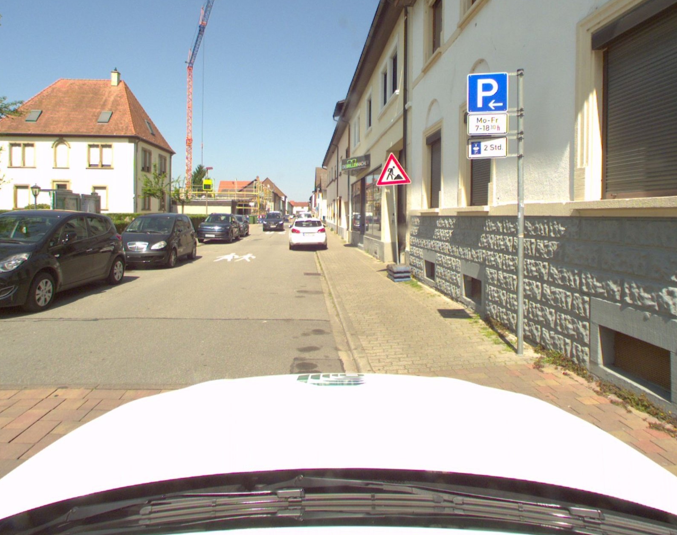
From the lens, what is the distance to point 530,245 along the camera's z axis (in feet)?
15.9

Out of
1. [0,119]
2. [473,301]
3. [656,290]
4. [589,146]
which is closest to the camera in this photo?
[656,290]

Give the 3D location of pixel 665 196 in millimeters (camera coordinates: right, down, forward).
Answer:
(2268, -496, 2922)

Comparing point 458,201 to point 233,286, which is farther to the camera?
point 233,286

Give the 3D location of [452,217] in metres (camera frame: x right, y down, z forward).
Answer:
(1.98, -0.88, 7.29)

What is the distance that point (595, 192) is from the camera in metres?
3.93

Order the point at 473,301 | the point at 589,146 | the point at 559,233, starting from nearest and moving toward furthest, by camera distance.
the point at 589,146, the point at 559,233, the point at 473,301

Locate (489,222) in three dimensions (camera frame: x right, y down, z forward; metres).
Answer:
(2.11, -0.65, 5.86)

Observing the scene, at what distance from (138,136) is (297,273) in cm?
2923

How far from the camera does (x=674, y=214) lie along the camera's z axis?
2.95m

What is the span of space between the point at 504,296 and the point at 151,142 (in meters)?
37.8

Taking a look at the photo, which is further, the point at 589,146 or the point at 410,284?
the point at 410,284

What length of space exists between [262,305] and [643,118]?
578 cm

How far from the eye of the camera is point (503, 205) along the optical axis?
5316mm

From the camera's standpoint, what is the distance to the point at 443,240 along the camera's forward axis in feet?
25.7

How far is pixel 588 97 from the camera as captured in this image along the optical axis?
3.84 metres

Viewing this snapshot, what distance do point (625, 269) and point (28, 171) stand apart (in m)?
40.8

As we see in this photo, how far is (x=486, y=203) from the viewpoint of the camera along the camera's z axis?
19.6ft

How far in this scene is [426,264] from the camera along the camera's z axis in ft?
29.7

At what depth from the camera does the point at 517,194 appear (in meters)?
5.10

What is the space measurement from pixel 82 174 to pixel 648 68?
126 ft

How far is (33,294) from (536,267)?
704cm

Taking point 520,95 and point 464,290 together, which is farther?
point 464,290
